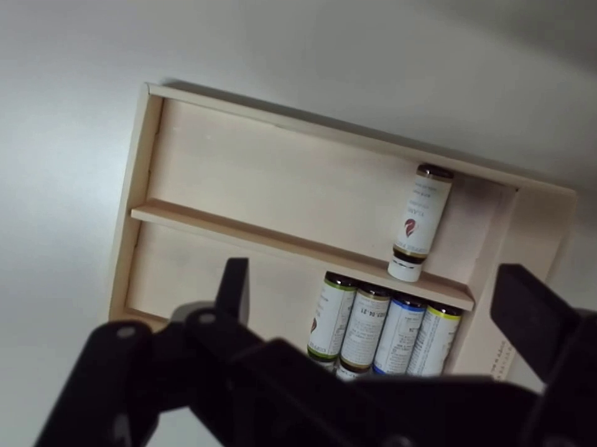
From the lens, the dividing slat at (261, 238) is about thirty-three centimetres away.
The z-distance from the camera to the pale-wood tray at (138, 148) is thirty centimetres.
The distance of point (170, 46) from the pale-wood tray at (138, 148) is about seven centimetres.
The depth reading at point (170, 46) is thirty-one centimetres.
